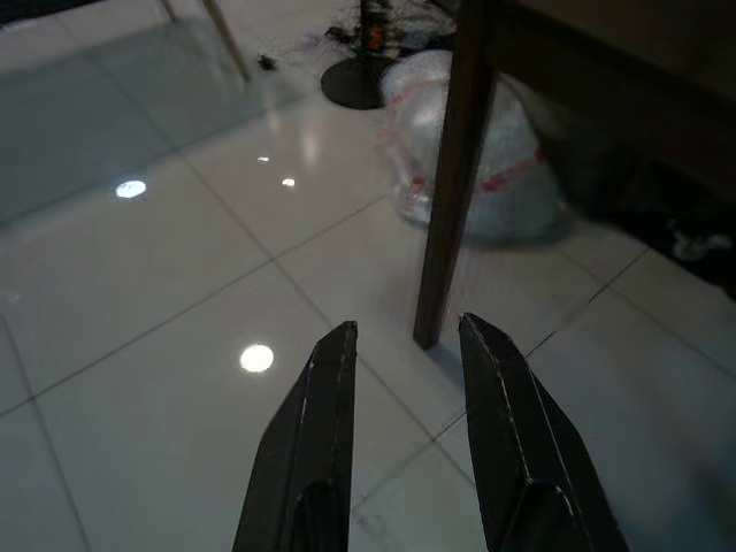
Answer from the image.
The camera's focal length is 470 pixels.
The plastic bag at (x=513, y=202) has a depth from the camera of 100 centimeters.
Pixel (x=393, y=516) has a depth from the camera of 78 centimeters.
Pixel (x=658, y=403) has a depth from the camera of 89 centimeters.
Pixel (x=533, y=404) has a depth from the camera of 8 centimeters.
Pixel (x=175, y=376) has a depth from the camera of 91 centimeters.
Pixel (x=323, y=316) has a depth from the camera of 100 centimeters.
